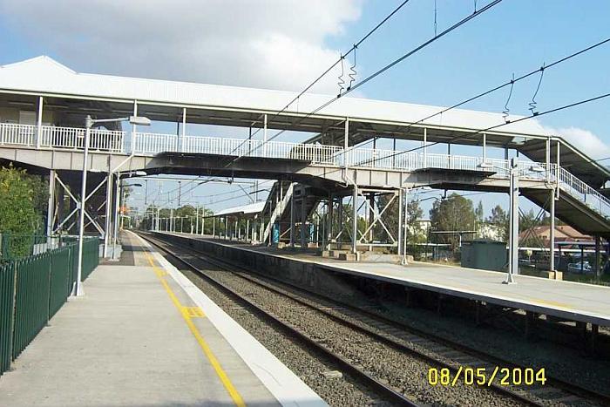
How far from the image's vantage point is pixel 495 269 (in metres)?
33.5

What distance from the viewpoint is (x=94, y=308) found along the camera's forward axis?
1395 cm

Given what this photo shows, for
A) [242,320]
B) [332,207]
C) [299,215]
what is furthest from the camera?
[299,215]

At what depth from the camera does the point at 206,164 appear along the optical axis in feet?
99.7

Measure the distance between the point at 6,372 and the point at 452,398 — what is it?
5.87 meters

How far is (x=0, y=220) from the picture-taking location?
21.7 m

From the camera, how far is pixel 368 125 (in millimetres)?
33969

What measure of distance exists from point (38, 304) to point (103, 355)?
1754 millimetres

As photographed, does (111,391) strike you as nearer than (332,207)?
Yes

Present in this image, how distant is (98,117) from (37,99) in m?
5.07

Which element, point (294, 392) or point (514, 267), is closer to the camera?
point (294, 392)

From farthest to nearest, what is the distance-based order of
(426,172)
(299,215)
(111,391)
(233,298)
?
(299,215), (426,172), (233,298), (111,391)

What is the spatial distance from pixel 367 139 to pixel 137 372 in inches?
1272

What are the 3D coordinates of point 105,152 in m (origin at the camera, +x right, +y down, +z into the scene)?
(-9.91, -2.55, 29.05)

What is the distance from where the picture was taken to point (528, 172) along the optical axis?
3316 cm

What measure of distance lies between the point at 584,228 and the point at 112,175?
92.3 feet

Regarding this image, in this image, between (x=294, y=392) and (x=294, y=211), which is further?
(x=294, y=211)

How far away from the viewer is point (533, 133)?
33.7 metres

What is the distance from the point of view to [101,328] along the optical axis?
11172 mm

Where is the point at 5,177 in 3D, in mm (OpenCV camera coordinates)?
(-12176, -1063, 23844)

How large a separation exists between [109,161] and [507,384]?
80.0 feet

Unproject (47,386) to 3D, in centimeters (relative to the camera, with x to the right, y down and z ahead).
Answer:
(-305, 217, 695)

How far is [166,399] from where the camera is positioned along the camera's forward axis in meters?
6.66
